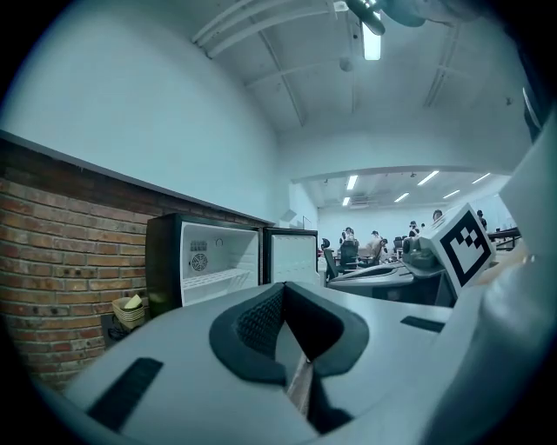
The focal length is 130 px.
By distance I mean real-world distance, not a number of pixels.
How far does pixel <287, 149> sit from pixel <275, 156>? A rough figure will do.

That's roughly 284 mm.

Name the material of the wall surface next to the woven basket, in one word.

Brick

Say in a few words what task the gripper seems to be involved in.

Opening or closing a small fridge

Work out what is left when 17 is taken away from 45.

Taking 17 away from 45 leaves 28.

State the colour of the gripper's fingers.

The gripper's fingers are black.

Pixel <287, 149> vs the fridge at pixel <204, 262>, which is nearer the lens?

The fridge at pixel <204, 262> is nearer the lens.

